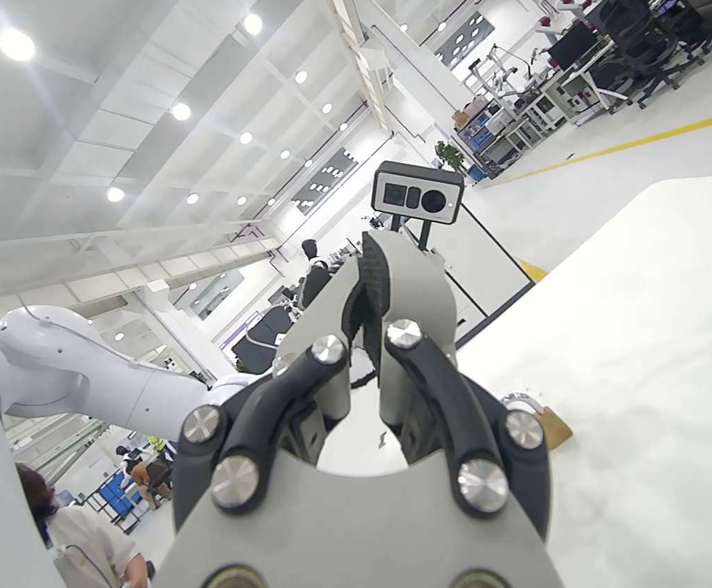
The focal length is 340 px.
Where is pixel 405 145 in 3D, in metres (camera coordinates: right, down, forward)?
(1.030, -2.952, 6.382)

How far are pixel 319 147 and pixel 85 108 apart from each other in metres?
4.221

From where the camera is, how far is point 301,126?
5974 mm

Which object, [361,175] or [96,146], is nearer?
[96,146]

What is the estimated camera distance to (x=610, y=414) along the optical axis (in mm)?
296

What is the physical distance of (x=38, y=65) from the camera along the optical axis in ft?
7.504

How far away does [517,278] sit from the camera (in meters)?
2.140

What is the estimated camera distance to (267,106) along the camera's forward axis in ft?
15.970

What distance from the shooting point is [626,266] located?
1.385 ft

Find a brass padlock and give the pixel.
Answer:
(547, 423)

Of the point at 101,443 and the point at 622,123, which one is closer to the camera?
the point at 622,123

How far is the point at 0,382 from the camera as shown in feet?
1.254

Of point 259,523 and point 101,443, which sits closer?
point 259,523

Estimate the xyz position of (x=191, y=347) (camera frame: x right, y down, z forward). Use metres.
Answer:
(-2.640, 0.857, 5.450)

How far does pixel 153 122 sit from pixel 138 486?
4.953 meters

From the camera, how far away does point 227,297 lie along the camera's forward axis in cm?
646.5

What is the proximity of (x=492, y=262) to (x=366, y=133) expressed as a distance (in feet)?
16.748

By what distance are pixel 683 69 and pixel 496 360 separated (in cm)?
494.3
